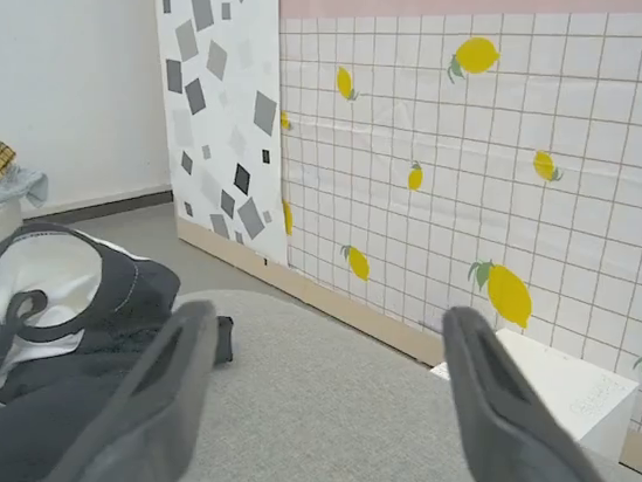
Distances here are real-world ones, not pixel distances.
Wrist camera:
How far from point 299,250 is point 287,295? Answer in a sentence. -> Going straight from point 287,295 to point 299,250 covers 0.14 metres.
So how far is point 543,42 from point 68,59? Answer in a sentence. -> As the crow flies, point 543,42 to point 68,59 is 1.54 metres.
Say which is more distant from the camera: point 287,295 or point 372,156. Answer in a sentence. -> Checking point 287,295 against point 372,156, the farther from the camera turns out to be point 287,295.
What is the distance between the camera and point 318,304? Answer in a sentence. -> By my estimate, point 318,304 is 1.34 metres from the camera.
Which of point 68,59 and point 484,157 is the camera farther from? Answer in a sentence. -> Of point 68,59 and point 484,157, the one with the larger depth is point 68,59.
